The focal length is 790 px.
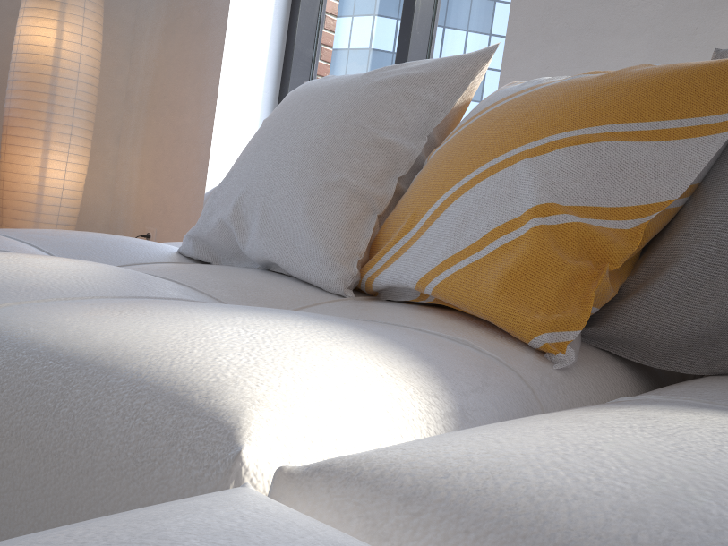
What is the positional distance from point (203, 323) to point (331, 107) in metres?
0.71

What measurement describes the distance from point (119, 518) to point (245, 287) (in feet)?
2.78

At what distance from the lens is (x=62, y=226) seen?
322cm

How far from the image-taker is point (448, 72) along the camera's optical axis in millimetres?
1291

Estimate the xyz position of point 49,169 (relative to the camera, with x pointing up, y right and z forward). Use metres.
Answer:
(0.41, -1.25, 3.13)

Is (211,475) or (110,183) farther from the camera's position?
(110,183)

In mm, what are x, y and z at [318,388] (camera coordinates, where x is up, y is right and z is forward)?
(-80, -32, 552)

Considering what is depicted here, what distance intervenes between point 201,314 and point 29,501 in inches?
9.0

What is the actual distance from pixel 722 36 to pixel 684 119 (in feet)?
4.07

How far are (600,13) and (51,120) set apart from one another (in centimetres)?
209

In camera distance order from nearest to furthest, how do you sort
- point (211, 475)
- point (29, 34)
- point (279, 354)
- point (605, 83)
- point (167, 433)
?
1. point (211, 475)
2. point (167, 433)
3. point (279, 354)
4. point (605, 83)
5. point (29, 34)

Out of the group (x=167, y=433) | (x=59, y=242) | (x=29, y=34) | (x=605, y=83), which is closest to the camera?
(x=167, y=433)

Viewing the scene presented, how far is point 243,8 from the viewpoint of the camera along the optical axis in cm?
326

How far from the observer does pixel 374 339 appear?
716 mm

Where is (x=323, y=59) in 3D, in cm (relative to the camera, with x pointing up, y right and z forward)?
(95, -18, 350)

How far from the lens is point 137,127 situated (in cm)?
356

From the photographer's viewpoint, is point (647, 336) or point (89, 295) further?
point (647, 336)

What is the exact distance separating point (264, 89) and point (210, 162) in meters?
0.43

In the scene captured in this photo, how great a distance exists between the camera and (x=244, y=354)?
581 mm

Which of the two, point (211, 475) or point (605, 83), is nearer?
point (211, 475)

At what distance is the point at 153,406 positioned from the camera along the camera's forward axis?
51 cm

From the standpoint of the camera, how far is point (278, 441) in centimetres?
48

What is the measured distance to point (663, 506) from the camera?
37 centimetres
